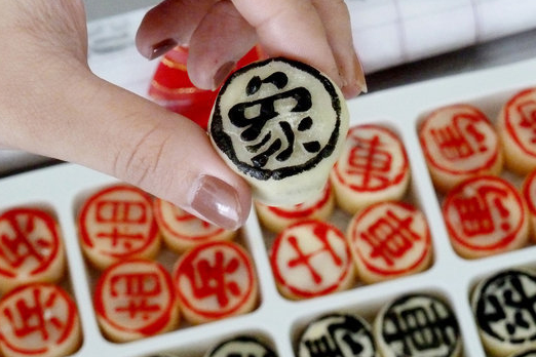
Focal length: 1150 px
Depth of the round mooncake chess piece located at column 279, row 128 from the viewer, in inches? Roughly is fine. Answer in JSON.
Answer: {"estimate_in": 12}
Is the round mooncake chess piece located at column 279, row 128 small enough across to fit a 0.9 in opening? Answer in JSON.
Answer: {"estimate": false}
